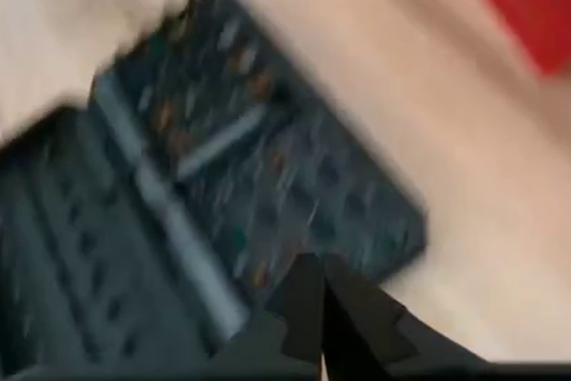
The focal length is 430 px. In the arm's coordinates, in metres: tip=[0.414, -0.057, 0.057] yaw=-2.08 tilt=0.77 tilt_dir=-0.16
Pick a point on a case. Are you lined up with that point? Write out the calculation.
Case: pixel (191, 195)
Going straight down, the gripper lands at: (362, 313)
Gap right in the image ~ -0.070 m
Gap up in the image ~ 0.053 m
Image right, in the arm's axes = (cos(yaw), sin(yaw)) = (cos(-2.08), sin(-2.08)) = (-0.487, -0.873)
Image up, in the arm's axes = (-sin(yaw), cos(yaw)) = (0.873, -0.487)
Move = gap right * image right + gap up * image up = -0.070 * (-0.487, -0.873) + 0.053 * (0.873, -0.487) = (0.080, 0.035) m
New position = tip + move = (0.414, -0.057) + (0.080, 0.035) = (0.494, -0.022) m
Distance to move = sqrt(0.080**2 + 0.035**2) = 0.087 m
Lined up (within 0.02 m)? 0.087 >= 0.02, so no
